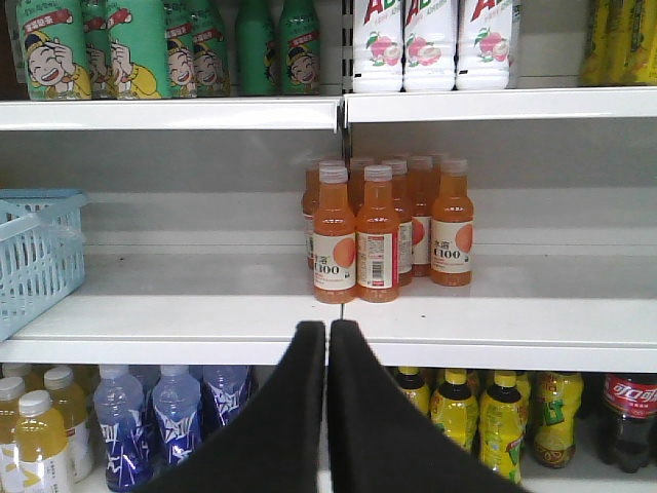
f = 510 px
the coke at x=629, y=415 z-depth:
0.779 m.
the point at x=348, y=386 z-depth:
0.086 m.
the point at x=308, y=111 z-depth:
0.555 m.
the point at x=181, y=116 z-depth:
0.563 m.
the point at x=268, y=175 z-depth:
0.937 m.
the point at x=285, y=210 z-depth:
0.952 m.
